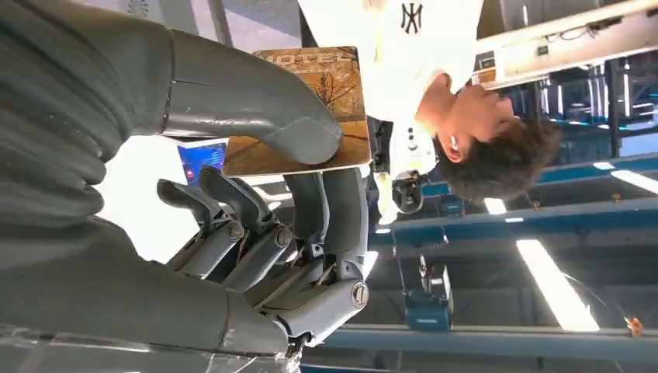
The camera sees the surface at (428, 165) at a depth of 75.6 inches.
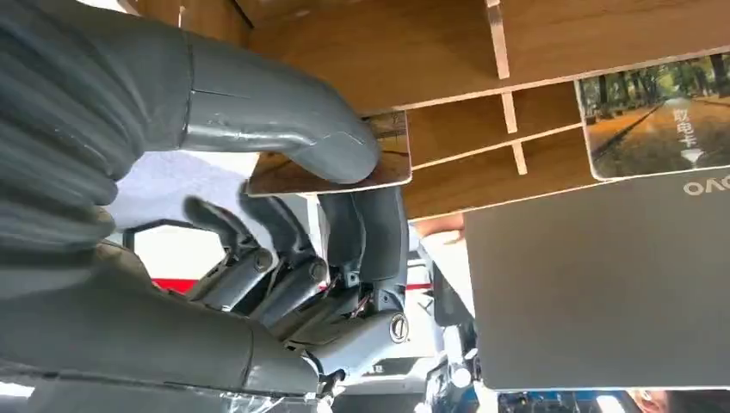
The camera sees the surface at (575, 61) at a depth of 4.7 inches.
